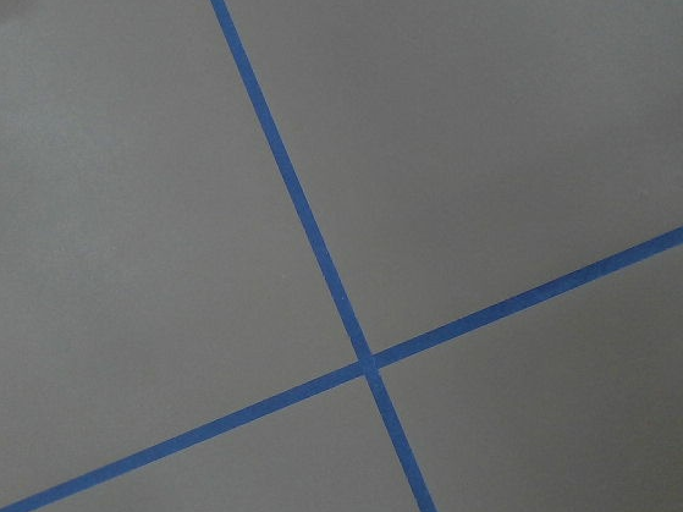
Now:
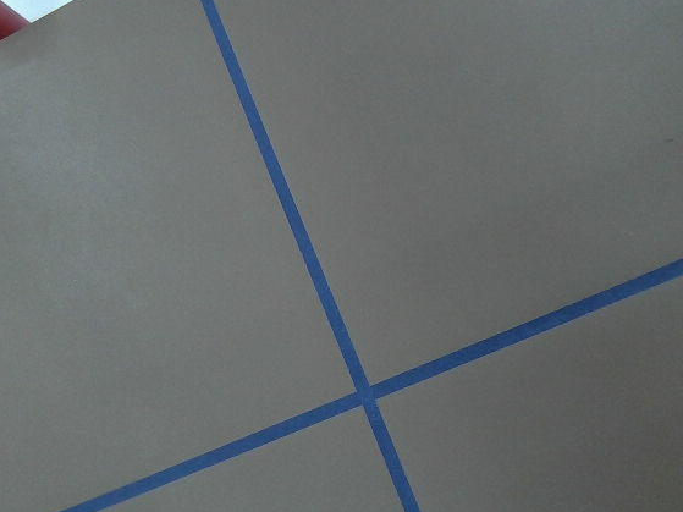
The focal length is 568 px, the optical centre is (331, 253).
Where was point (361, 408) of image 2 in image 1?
[362, 378]
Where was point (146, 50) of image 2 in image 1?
[132, 6]
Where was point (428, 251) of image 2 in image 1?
[432, 213]
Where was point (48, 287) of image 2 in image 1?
[35, 257]
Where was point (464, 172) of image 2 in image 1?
[471, 130]
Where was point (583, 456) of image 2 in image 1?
[595, 425]
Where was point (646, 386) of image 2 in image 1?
[662, 352]
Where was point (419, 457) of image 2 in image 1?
[424, 428]
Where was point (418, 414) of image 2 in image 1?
[423, 384]
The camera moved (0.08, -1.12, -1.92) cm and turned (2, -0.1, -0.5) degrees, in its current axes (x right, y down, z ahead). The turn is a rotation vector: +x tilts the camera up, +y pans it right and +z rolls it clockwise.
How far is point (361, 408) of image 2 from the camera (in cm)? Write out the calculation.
Match in image 1: (362, 378)
Lens distortion: small
Without the rotation = (362, 378) rotated by (-2, 0.1, 0.5) degrees = (362, 399)
Shift in y = 399 − 408 = -9 px, too small to triangulate
Estimated depth ≈ 40.0 cm
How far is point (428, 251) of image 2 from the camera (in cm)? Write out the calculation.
Match in image 1: (432, 213)
Lens distortion: small
Without the rotation = (432, 213) rotated by (-2, 0.1, 0.5) degrees = (433, 234)
Shift in y = 234 − 251 = -17 px
Pixels from centre = 234 − 253 = -19 px
Depth = (focal length × move down − pixels from centre × move ahead) ÷ shift = (568 × (-1.12) − (-19) × (-1.92)) ÷ (-17) = (-636.16 − 36.48) ÷ (-17) = -672.64 ÷ (-17) = 39.6 cm
